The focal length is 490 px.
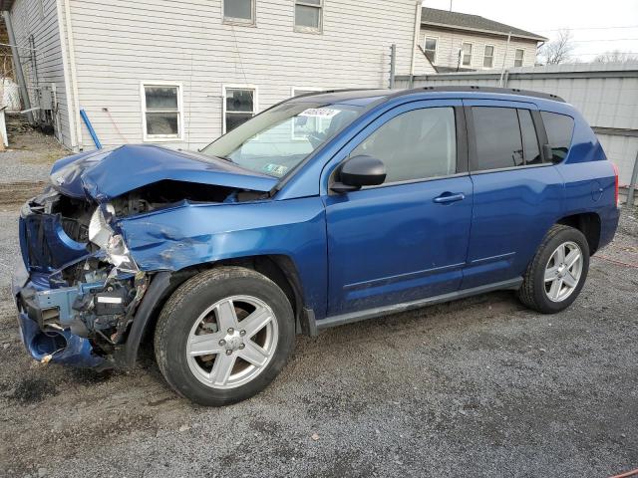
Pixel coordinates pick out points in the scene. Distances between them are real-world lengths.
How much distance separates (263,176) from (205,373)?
117cm

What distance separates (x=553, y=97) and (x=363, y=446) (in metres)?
3.36

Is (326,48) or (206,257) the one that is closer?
(206,257)

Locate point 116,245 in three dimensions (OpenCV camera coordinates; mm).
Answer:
(-1063, 34, 2578)

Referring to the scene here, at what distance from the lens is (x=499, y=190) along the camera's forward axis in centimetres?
357

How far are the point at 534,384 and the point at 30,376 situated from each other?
3.15 meters

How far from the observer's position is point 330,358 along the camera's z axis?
3387mm

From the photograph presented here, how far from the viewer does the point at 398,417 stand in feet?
9.11

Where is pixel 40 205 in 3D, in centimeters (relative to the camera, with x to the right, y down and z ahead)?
(-181, -22, 320)

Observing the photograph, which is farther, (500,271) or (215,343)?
(500,271)

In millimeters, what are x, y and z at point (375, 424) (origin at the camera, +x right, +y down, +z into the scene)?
(309, 1021, 2701)

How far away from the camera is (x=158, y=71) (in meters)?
11.3

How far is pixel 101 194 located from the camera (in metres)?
2.58

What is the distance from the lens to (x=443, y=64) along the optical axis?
2533cm

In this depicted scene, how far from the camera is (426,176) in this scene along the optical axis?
332 centimetres

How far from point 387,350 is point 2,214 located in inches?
233

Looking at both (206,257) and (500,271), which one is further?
(500,271)

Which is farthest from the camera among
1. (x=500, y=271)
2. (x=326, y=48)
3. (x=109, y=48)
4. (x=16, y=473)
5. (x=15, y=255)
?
(x=326, y=48)

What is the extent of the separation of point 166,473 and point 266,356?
0.82 metres

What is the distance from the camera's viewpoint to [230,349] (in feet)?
9.02

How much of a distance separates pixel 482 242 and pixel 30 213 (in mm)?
3016

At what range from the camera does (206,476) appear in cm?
228

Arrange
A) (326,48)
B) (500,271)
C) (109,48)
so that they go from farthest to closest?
(326,48) → (109,48) → (500,271)
